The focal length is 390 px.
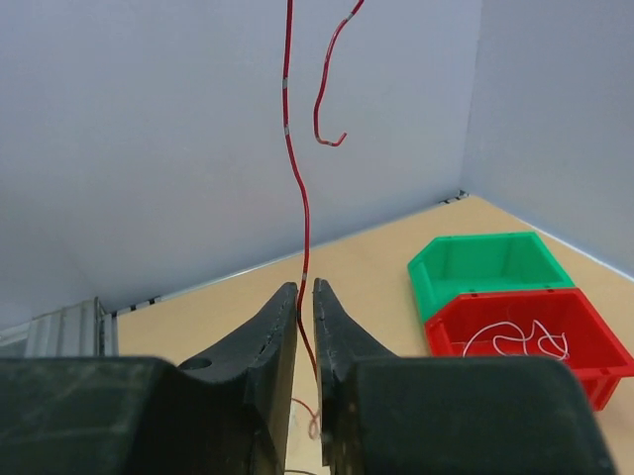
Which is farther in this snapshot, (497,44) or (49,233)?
(497,44)

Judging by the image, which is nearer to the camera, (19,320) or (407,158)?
(19,320)

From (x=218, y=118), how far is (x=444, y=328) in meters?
0.424

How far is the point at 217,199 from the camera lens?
2.077ft

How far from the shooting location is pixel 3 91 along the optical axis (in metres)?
0.452

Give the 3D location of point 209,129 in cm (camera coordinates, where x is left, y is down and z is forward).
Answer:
(16.0, -16.3, 57.3)

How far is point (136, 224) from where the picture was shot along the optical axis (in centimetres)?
59.6

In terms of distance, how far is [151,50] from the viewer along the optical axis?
49.5cm

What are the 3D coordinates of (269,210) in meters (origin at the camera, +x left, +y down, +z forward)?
(0.085, -0.053, 0.685)

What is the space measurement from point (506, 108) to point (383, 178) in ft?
0.813

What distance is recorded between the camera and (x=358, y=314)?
106 millimetres

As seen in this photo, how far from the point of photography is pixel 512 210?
75.0 centimetres

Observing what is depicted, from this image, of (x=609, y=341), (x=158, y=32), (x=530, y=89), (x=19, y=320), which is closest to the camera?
(x=609, y=341)

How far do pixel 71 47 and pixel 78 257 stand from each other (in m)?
0.292

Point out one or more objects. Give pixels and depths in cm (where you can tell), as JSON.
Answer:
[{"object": "red plastic bin", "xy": [594, 328], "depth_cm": 41.4}, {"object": "hair-thin red wire", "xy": [294, 168]}]

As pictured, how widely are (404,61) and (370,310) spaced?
1.372 feet

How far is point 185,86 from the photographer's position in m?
0.532

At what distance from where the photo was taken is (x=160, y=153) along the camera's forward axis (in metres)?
0.562
